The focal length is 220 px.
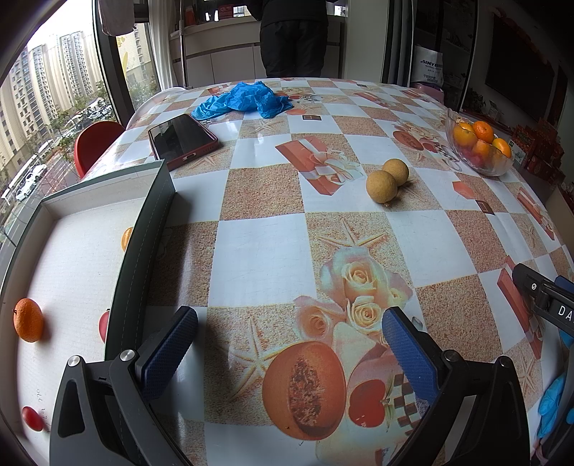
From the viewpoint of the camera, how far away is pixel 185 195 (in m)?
0.176

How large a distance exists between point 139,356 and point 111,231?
14.3 centimetres

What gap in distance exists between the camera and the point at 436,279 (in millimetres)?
124

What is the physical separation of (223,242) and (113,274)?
91mm

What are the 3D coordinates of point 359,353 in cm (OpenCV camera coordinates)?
(3.6, 5.6, 10.1)

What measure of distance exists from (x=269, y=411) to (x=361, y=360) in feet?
0.174

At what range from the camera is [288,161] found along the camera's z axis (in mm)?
199

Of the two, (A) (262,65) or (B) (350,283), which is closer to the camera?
(B) (350,283)

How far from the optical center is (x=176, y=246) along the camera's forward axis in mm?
143

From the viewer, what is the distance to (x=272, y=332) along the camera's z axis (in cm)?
10.9

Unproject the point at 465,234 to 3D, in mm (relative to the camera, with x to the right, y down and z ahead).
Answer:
(151, -10, 146)

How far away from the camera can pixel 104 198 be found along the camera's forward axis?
0.165 meters

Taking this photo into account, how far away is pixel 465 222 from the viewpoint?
0.505 ft

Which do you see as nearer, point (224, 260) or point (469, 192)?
point (224, 260)

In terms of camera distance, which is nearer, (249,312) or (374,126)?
(249,312)

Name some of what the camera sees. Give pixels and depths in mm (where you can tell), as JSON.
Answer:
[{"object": "red case", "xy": [183, 141], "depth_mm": 225}, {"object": "person", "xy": [294, 36]}, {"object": "red chair", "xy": [95, 143]}, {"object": "shallow white box", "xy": [72, 258]}]

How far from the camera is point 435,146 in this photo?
240 mm

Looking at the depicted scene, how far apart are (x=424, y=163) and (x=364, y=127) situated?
9.6 cm
